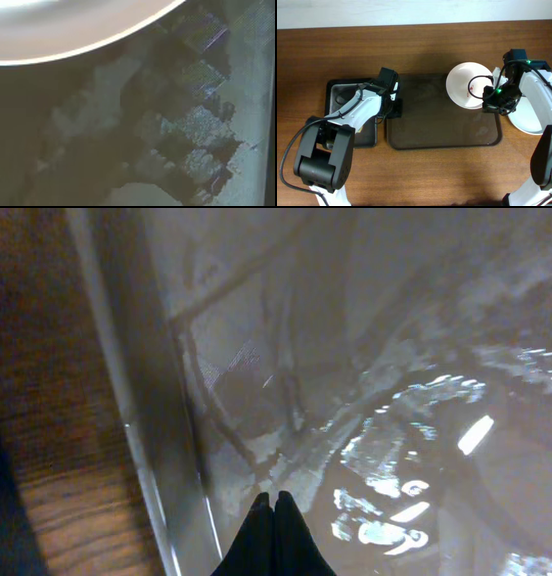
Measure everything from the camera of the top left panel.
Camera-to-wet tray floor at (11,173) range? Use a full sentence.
In this image, the depth of the wet tray floor at (11,173) is roughly 18.4 centimetres.
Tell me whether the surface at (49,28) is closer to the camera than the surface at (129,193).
yes
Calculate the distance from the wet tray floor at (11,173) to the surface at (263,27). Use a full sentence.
The distance separating the wet tray floor at (11,173) and the surface at (263,27) is roughly 11.7 centimetres.
